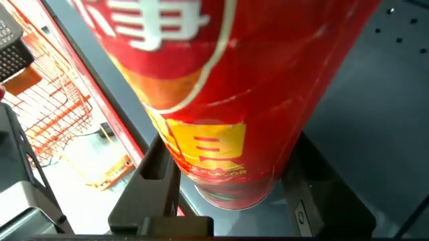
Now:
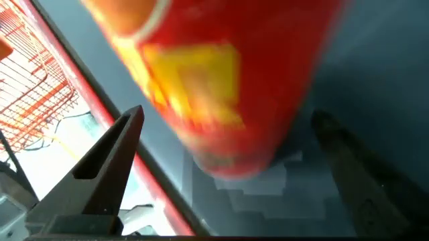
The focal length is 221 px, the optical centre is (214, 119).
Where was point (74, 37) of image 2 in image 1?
[108, 78]
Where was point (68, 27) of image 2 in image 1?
[103, 70]
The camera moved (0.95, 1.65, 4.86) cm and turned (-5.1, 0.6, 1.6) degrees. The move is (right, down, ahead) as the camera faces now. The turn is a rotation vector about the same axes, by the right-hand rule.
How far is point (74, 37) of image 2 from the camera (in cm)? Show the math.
Same point in image 1: (108, 78)
Lens distortion: small
Without the rotation = (108, 78) rotated by (5.1, -0.6, -1.6) degrees = (102, 60)
Shift in x = 102 - 74 = 28 px
Pixels from centre = 102 - 214 = -112 px
Depth = (focal length * move right - pixels from centre * move ahead) / shift = (221 * 0.95 - (-112) * 4.86) / 28 = (209.95 - (-544.32)) / 28 = 754.27 / 28 = 26.9 cm
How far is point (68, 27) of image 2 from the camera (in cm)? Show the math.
Same point in image 1: (103, 70)
Lens distortion: small
Without the rotation = (103, 70) rotated by (5.1, -0.6, -1.6) degrees = (96, 52)
Shift in x = 96 - 68 = 28 px
Pixels from centre = 96 - 214 = -118 px
Depth = (focal length * move right - pixels from centre * move ahead) / shift = (221 * 0.95 - (-118) * 4.86) / 28 = (209.95 - (-573.48)) / 28 = 783.43 / 28 = 28.0 cm
